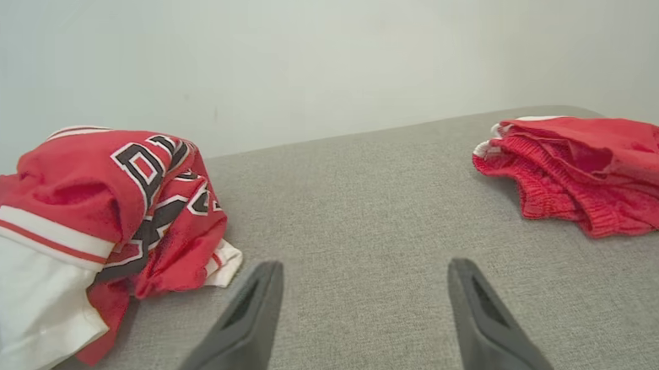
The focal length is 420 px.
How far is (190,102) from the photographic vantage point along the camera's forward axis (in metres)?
0.688

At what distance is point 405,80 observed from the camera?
674 mm

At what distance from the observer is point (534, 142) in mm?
307

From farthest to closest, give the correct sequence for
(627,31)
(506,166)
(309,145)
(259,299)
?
(627,31) → (309,145) → (506,166) → (259,299)

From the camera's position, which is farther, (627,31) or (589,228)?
(627,31)

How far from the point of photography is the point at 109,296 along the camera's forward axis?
25.3cm

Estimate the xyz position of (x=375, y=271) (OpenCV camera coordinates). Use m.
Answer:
(0.030, 0.057, 0.267)

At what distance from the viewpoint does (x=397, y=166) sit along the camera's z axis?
1.291ft

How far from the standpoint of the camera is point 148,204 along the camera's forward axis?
257mm

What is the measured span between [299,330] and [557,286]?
15.9 centimetres

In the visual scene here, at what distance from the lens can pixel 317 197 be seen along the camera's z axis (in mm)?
364

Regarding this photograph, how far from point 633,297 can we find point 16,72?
31.72 inches

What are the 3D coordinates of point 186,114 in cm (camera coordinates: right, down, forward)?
(-21.7, -10.6, 69.5)

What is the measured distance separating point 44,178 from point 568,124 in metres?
0.371

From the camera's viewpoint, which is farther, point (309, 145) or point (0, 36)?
point (0, 36)

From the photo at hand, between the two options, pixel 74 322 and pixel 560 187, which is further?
pixel 560 187

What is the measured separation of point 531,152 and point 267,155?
0.288 meters

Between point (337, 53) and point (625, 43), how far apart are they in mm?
459

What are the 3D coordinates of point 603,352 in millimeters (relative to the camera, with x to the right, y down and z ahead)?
(144, 87, 189)

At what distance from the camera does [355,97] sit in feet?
2.246

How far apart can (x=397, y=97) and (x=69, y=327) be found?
564 millimetres

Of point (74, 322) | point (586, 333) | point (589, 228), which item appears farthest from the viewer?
point (589, 228)

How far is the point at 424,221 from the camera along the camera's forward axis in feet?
1.003
